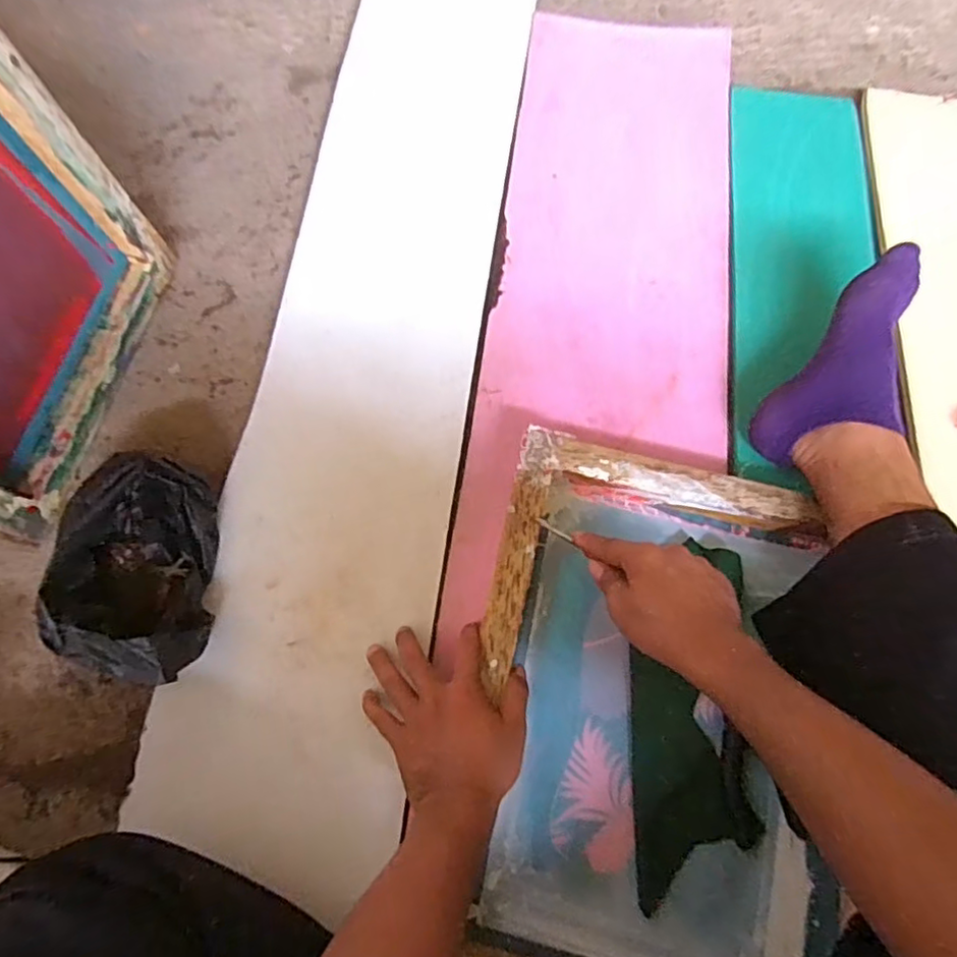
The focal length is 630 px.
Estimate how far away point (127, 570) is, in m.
0.55
